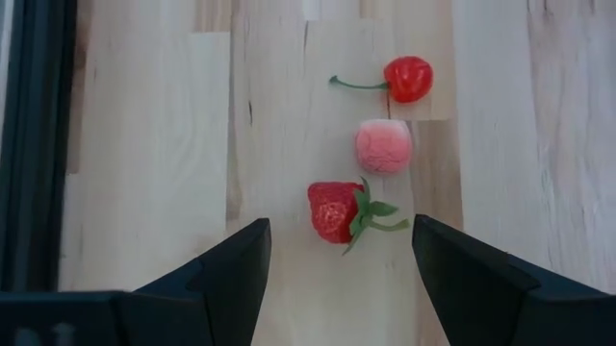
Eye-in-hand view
Viewed upside down, would the red strawberry seen at (336, 211) look higher in the photo than the red cherry seen at (409, 79)?
Answer: Yes.
To tow the red cherry seen at (409, 79) closer to the centre of the photo, which side of it should the rope be tied to, right or left?
Answer: Left.
